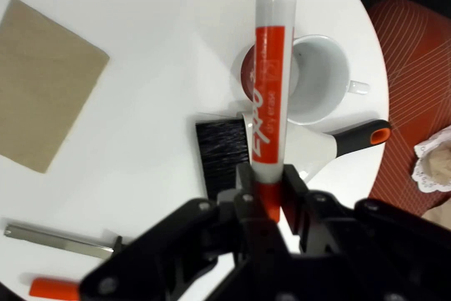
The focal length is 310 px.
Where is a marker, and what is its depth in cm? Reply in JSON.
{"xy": [271, 105], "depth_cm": 14.6}
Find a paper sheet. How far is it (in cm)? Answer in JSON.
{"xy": [29, 88], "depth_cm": 34.0}
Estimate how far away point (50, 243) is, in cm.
41.6
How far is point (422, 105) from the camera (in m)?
0.887
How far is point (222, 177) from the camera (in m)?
0.419
